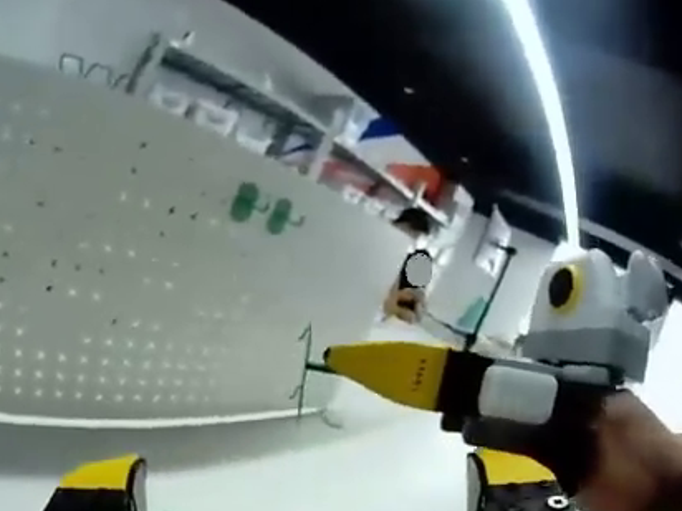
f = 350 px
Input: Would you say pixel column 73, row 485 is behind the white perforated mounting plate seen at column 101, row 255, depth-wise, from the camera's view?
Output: No
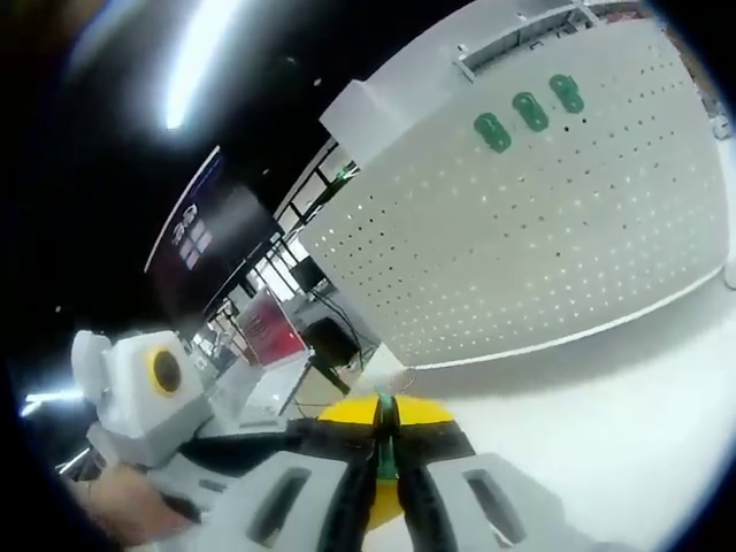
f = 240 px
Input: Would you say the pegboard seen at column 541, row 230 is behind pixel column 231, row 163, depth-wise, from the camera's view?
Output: No
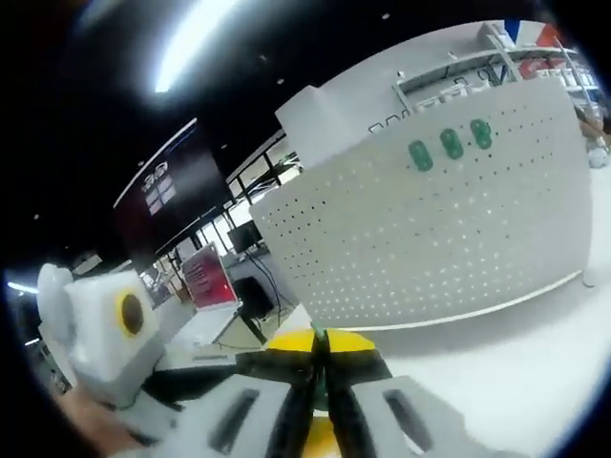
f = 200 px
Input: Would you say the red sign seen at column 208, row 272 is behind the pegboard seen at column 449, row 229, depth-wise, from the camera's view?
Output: Yes
